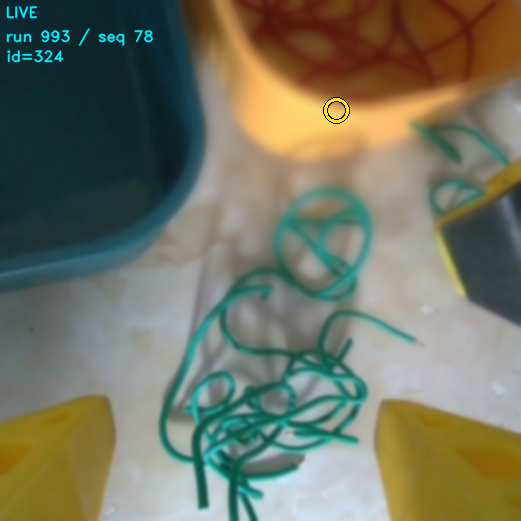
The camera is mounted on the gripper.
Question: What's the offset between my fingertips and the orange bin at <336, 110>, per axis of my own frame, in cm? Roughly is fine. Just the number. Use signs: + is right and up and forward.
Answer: [4, 5, 12]

